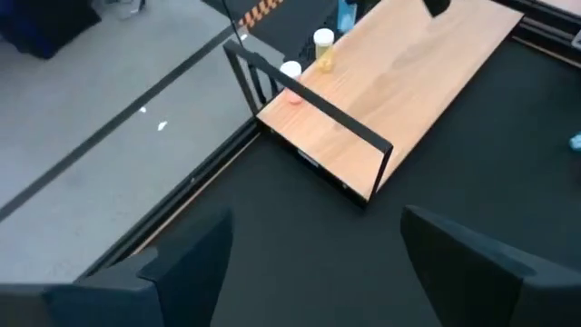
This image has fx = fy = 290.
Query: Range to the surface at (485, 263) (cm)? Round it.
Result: ~7 cm
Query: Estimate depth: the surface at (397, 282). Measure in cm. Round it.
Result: ~36 cm
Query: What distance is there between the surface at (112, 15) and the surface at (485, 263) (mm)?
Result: ~2532 mm
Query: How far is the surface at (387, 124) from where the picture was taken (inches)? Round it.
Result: ~16 in
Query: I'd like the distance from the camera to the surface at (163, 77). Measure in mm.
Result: ~1699 mm
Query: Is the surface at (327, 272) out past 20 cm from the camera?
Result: Yes
